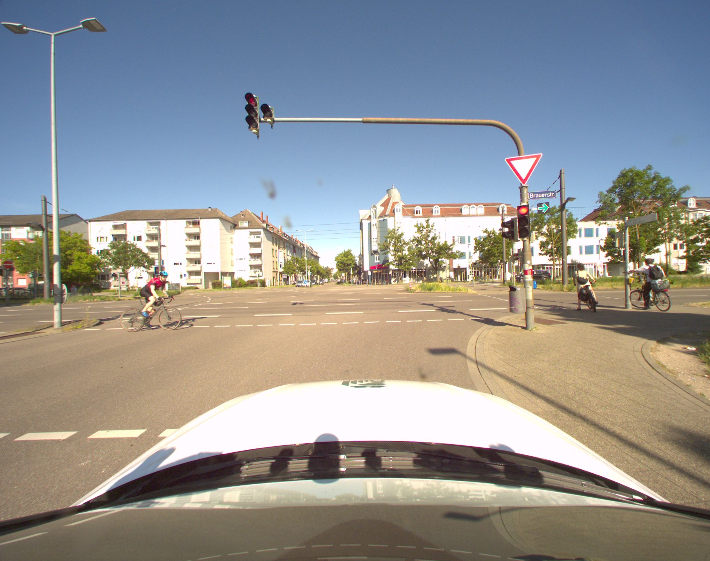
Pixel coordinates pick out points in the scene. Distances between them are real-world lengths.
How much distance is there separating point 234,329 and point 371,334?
426cm

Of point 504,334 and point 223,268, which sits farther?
point 223,268

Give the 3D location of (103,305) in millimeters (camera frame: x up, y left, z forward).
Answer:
(-1851, 18059, 18726)

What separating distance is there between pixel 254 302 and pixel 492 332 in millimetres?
15125

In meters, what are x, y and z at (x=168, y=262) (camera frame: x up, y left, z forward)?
(3.42, 40.36, 55.83)

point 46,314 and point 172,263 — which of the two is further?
point 172,263

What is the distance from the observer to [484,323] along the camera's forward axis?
794 centimetres

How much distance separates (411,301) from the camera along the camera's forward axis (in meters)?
14.6

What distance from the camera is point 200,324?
9.04 m

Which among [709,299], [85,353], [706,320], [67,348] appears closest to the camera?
[85,353]

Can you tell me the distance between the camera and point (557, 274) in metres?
27.8

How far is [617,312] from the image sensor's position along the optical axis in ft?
29.0

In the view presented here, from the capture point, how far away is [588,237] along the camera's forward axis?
5130 centimetres

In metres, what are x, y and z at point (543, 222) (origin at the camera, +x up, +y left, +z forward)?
(5.76, -18.86, 27.29)

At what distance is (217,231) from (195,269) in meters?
9.12

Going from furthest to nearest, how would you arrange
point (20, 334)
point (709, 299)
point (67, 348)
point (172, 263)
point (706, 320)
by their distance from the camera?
point (172, 263), point (709, 299), point (20, 334), point (706, 320), point (67, 348)

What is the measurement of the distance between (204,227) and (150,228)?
12361 mm

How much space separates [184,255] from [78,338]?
5637 centimetres

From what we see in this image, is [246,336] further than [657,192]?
No

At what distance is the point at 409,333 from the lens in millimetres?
6884

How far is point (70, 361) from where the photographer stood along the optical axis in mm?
5135

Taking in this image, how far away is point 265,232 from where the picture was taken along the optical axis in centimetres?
6512

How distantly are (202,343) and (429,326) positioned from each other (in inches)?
233
